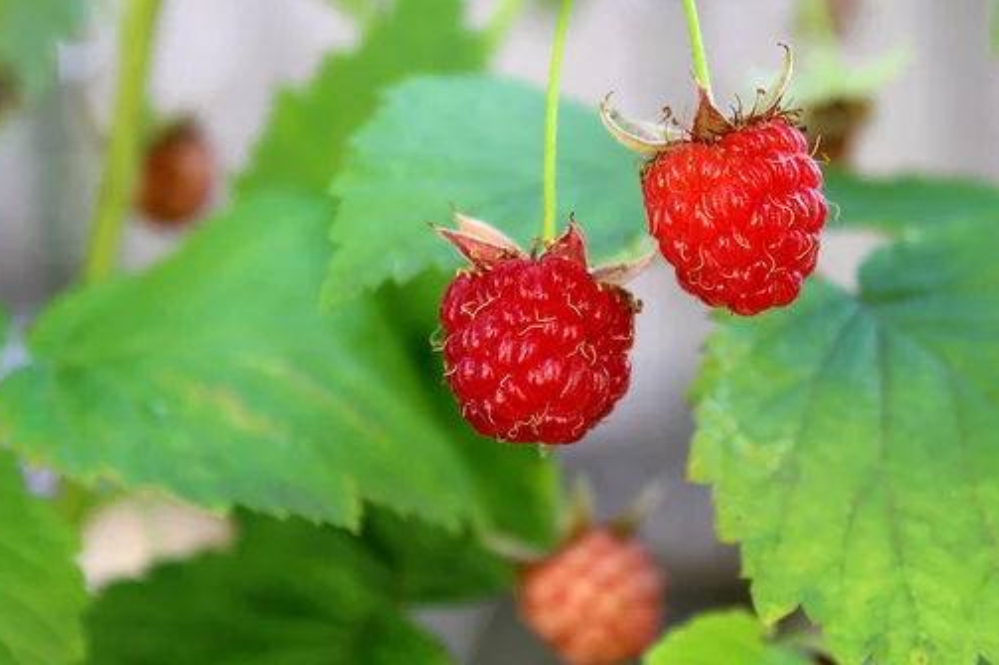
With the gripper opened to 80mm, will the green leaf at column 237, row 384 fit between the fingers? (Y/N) Y
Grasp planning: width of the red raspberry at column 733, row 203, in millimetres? around 16mm
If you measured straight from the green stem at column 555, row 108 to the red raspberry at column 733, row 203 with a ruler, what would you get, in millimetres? around 20mm
